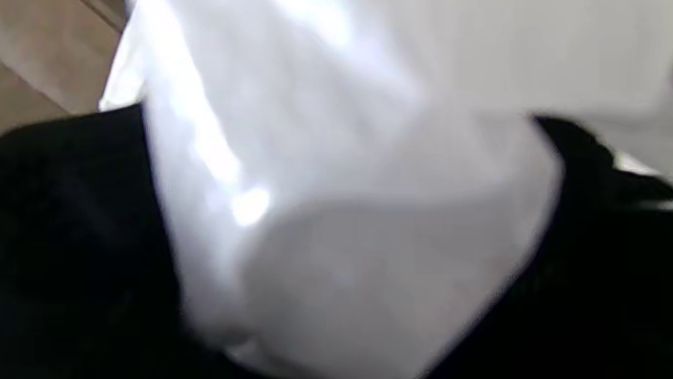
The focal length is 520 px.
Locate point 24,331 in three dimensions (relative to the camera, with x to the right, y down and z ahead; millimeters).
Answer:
(-32, 15, 52)

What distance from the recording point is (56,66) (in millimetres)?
410

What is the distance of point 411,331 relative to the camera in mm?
71

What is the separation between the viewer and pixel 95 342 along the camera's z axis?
0.180ft

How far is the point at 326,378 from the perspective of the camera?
0.069m

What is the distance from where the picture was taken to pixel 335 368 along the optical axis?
0.069m

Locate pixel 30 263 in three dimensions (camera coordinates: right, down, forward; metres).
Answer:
(-0.034, 0.008, 0.056)

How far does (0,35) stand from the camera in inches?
15.33

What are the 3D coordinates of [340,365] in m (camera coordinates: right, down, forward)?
(0.000, 0.022, 0.069)

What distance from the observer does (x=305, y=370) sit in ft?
0.227

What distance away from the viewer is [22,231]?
0.186ft

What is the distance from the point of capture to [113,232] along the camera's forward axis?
6.2 cm
